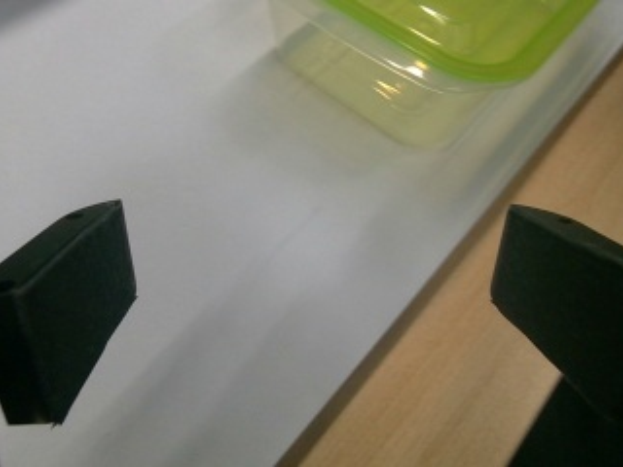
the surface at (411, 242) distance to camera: 154 millimetres
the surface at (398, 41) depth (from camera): 140 millimetres
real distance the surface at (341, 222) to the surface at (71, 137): 110 millimetres
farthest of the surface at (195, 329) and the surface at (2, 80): the surface at (2, 80)
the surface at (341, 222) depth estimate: 154 millimetres
